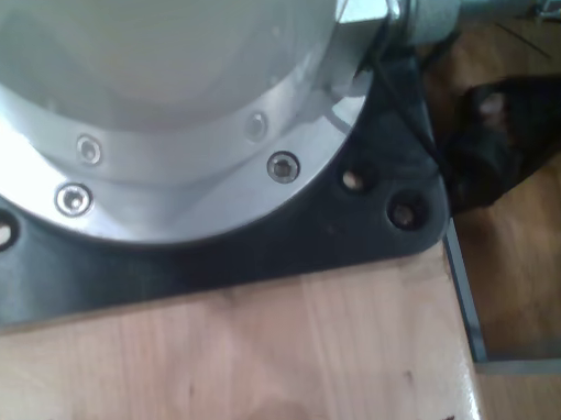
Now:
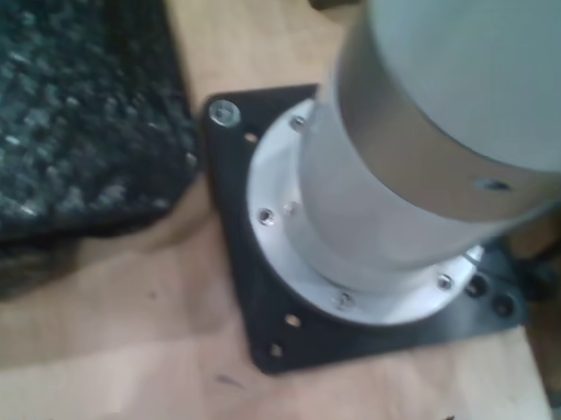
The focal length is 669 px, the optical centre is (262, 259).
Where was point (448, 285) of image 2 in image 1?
[292, 171]
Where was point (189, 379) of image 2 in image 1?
out of view
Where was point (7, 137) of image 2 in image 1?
out of view
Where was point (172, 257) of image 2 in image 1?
out of view
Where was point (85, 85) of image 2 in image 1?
out of view
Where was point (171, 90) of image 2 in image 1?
out of view
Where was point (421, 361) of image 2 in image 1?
[246, 309]
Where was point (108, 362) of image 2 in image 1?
out of view
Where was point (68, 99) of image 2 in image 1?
out of view
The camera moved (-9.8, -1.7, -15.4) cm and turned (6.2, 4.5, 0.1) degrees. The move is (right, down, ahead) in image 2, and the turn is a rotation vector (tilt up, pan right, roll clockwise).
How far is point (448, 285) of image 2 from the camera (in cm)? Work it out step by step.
Match in image 1: (292, 171)
Lens distortion: small
Corrected for the turn = (292, 171) rotated by (-6.2, -4.5, -0.1) degrees = (239, 244)
Disparity in x = 239 - 448 = -209 px
Pixels from centre = 239 - 262 = -23 px
Depth = (focal length · move right - pixels from centre · move ahead) / disparity = (669 · (-9.8) - (-23) · (-15.4)) / (-209) = (-6556.2 - 354.2) / (-209) = -6910.4 / (-209) = 33.1 cm
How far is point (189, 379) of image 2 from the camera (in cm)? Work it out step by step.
Match in image 1: out of view, so can't triangulate
Estimated depth ≈ 31.1 cm
